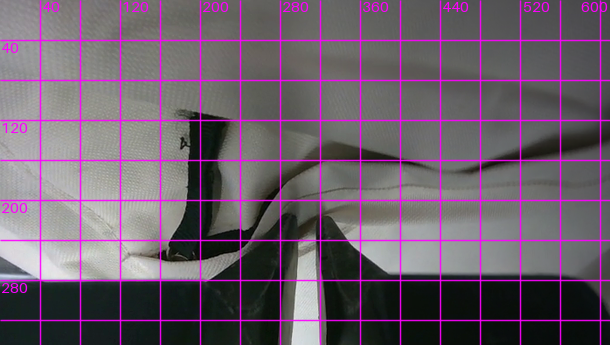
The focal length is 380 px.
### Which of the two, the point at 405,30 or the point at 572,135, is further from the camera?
The point at 572,135.

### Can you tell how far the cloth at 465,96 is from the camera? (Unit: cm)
14.1cm.

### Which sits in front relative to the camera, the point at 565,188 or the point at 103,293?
The point at 103,293.

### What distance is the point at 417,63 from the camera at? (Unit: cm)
13.4cm.

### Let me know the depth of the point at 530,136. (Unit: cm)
15.5cm.

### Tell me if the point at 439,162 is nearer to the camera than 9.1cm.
No.

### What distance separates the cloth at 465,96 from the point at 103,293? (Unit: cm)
13.8cm.

